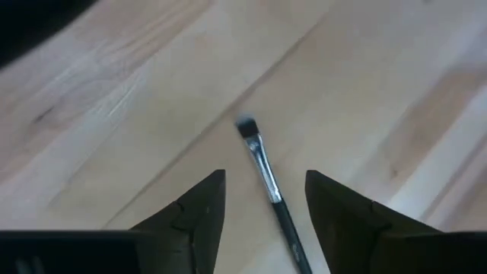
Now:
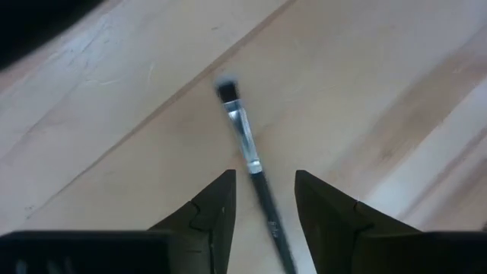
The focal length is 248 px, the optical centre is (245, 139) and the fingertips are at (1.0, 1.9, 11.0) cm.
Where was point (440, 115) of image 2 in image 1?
[440, 130]
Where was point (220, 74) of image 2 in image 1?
[240, 111]
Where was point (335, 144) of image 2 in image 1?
[347, 167]
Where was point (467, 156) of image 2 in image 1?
[469, 165]
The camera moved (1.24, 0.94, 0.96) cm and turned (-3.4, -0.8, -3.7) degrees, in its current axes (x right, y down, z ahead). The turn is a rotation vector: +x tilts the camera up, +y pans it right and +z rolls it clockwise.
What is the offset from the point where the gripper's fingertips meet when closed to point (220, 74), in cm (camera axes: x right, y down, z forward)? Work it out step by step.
Match in image 1: (240, 111)
Lens distortion: small
Without the rotation = (240, 111) rotated by (3.4, 0.8, 3.7) degrees = (246, 96)
Parallax in x = 246 − 220 = 26 px
Pixels from centre = 246 − 245 = 1 px
Depth = (focal length × move right − pixels from centre × move ahead) / parallax = (248 × 1.24 − 1 × 0.96) / 26 = (307.52 − 0.96) / 26 = 306.56 / 26 = 11.8 cm
Right of the camera = (x − centre x) × depth / focal length = (220 − 245) × 11.8 / 248 = -1.2 cm
Down from the camera = (y − centre y) × depth / focal length = (74 − 139) × 11.8 / 248 = -3.1 cm
Offset = (right, down, depth) − fingertips = (-1.2, -3.1, 11.8) − (1.0, 1.9, 11.0) = (-2.2, -5.0, 0.8) cm
Is that point where the fingertips would close? no
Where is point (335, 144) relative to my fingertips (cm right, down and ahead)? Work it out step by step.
Match in image 1: (347, 167)
Lens distortion: small
Without the rotation = (347, 167) rotated by (3.4, 0.8, 3.7) degrees = (349, 159)
Parallax in y = 159 − 144 = 15 px
Pixels from centre = 159 − 139 = 20 px
Depth = (focal length × move down − pixels from centre × move ahead) / parallax = (248 × 0.94 − 20 × 0.96) / 15 = (233.12 − 19.2) / 15 = 213.92 / 15 = 14.3 cm
Right of the camera = (x − centre x) × depth / focal length = (335 − 245) × 14.3 / 248 = 5.2 cm
Down from the camera = (y − centre y) × depth / focal length = (144 − 139) × 14.3 / 248 = 0.3 cm
Offset = (right, down, depth) − fingertips = (5.2, 0.3, 14.3) − (1.0, 1.9, 11.0) = (4.2, -1.6, 3.3) cm
Is that point where the fingertips would close? no
